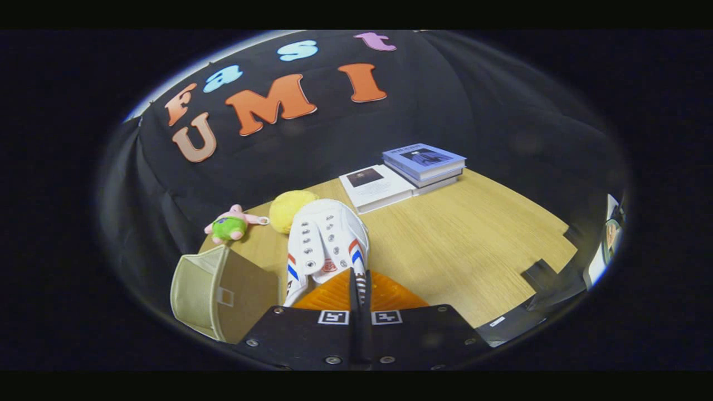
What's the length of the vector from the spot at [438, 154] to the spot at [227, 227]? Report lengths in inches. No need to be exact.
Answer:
About 28 in, straight-line.
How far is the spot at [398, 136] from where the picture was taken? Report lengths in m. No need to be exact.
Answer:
0.65 m, roughly.
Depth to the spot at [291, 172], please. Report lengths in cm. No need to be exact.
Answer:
Approximately 63 cm.
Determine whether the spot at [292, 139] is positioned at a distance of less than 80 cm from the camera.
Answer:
Yep.
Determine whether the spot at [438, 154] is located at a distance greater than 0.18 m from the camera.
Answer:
Yep.
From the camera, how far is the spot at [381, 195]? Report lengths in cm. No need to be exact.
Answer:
Around 37 cm.
